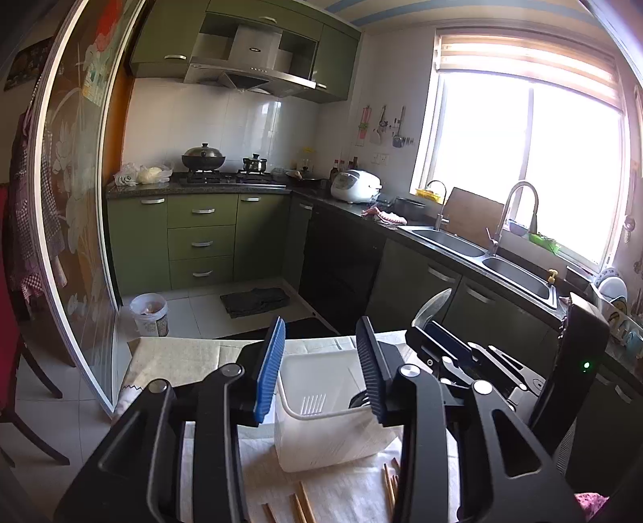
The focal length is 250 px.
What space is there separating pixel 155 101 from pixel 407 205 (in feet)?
6.538

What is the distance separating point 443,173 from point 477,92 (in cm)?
67.7

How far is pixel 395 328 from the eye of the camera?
1109mm

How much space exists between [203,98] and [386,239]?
1.747m

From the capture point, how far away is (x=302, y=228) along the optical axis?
1.649 m

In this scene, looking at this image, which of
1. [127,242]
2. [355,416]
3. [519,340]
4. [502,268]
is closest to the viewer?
[355,416]

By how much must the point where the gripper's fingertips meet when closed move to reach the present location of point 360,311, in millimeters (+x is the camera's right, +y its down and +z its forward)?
(217, 217, 1160)

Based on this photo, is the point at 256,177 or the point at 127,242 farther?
the point at 256,177

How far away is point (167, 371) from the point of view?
0.301 metres

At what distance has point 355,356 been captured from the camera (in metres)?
0.215

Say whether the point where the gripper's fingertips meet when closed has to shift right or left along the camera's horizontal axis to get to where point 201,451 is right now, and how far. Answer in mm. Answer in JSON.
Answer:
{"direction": "left", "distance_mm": 27}

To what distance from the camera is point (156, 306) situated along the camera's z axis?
122.8 centimetres

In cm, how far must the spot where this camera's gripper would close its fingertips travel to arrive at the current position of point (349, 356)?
10.0

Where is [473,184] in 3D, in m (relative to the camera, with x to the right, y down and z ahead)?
(0.972, -0.501, 1.285)

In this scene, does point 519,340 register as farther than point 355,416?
Yes

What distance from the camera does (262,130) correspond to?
1.883 metres

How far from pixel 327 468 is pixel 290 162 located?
2298mm

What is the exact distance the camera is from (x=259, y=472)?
202mm

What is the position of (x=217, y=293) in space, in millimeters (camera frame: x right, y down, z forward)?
(-760, 217, 1729)

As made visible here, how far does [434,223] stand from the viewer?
1.387 metres

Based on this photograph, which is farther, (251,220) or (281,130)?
(281,130)

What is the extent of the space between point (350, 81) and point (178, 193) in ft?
5.439

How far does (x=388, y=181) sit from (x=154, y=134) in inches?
71.94

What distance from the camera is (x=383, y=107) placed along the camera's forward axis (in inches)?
63.02

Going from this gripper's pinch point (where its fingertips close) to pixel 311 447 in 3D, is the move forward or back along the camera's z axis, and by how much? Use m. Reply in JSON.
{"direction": "forward", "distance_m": 0.043}

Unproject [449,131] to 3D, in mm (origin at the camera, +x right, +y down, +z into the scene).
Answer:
(888, -905, 1346)

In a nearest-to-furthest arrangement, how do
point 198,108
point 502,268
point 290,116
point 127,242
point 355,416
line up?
1. point 355,416
2. point 502,268
3. point 127,242
4. point 198,108
5. point 290,116
